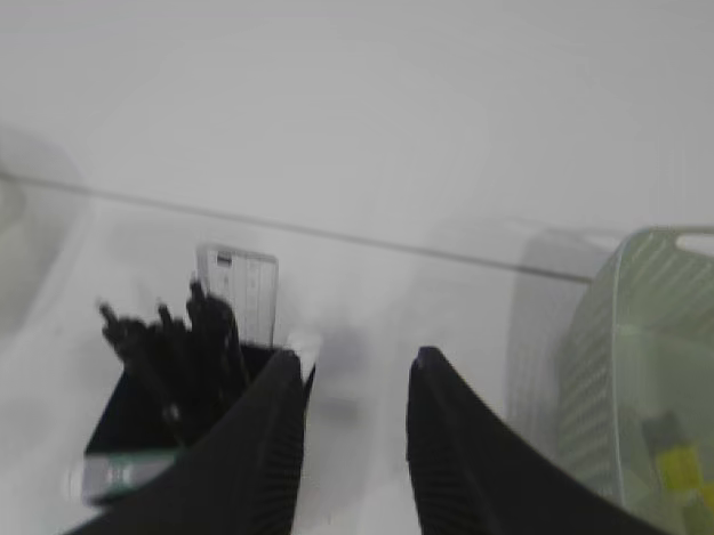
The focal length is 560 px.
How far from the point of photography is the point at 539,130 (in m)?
0.47

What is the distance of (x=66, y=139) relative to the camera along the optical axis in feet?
1.37

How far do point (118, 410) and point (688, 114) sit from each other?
515mm

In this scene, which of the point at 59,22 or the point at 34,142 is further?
the point at 59,22

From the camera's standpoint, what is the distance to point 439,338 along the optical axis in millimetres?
361

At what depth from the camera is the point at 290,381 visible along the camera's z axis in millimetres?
100

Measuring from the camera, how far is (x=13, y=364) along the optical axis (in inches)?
12.77

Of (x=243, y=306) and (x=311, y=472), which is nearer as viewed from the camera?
(x=243, y=306)

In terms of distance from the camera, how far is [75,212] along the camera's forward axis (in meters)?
0.38

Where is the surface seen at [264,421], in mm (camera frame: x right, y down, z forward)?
(-14, 24, 87)

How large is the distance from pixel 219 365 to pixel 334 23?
1.310 ft

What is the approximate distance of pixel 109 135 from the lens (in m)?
0.42

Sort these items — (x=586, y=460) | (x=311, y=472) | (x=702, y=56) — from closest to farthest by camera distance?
1. (x=586, y=460)
2. (x=311, y=472)
3. (x=702, y=56)

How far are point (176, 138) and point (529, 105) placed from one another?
29.8 centimetres

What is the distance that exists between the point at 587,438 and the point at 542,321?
11.0cm

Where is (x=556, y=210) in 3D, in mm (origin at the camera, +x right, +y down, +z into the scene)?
(153, -44, 427)

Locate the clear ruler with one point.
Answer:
[245, 294]

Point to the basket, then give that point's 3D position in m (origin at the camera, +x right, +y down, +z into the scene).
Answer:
(631,339), at (0.179, 0.047, 0.371)

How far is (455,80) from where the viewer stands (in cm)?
49.8

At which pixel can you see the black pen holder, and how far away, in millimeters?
(122,434), 218 millimeters
